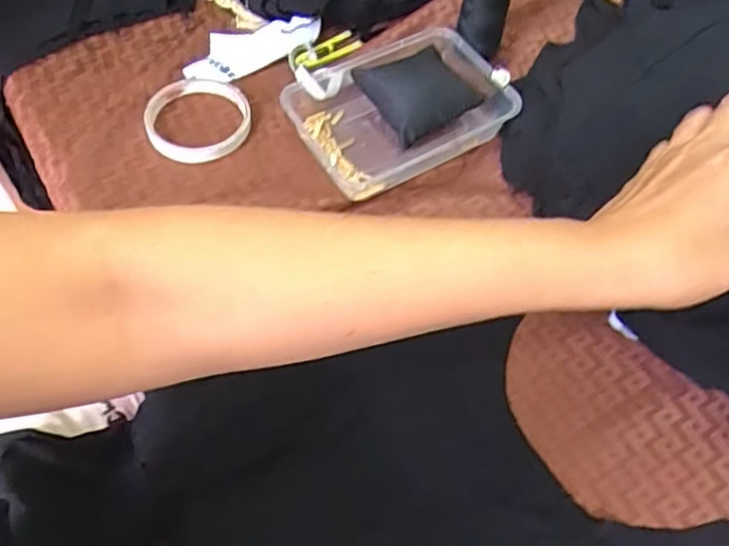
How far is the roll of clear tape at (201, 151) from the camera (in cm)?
52.8
